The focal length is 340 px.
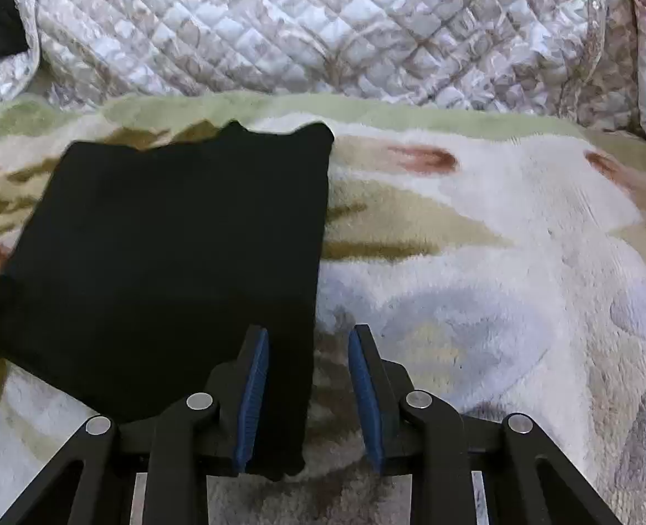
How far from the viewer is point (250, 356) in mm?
98

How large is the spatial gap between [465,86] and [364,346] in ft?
1.093

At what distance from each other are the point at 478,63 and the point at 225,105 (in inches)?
10.74

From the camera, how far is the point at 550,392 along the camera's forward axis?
0.128 m

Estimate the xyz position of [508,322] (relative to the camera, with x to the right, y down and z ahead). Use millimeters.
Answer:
(94, 31, 152)

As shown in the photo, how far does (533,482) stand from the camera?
0.160 feet

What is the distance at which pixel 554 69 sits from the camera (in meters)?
0.267

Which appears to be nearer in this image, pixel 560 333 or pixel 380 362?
pixel 380 362

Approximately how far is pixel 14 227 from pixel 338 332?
30.9cm

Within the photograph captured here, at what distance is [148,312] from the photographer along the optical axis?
0.446ft

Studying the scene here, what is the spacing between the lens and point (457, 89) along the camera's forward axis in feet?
1.040

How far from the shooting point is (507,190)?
22.0 cm

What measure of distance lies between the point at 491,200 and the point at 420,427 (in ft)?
0.613

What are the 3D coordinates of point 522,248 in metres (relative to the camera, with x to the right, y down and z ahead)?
(0.121, -0.007, 0.181)

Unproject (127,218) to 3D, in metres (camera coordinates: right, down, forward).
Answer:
(-0.116, -0.026, 0.178)

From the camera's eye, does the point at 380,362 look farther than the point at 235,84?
No

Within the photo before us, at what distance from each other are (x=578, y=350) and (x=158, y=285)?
216mm

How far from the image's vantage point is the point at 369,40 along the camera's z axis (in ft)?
0.958

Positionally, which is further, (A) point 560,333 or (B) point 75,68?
(B) point 75,68

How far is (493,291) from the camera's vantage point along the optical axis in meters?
0.163

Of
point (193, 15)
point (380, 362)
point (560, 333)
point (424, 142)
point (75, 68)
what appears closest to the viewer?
point (380, 362)

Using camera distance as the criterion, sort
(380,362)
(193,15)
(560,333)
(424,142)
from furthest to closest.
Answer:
(193,15)
(424,142)
(560,333)
(380,362)

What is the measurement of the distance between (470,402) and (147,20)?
49.2cm
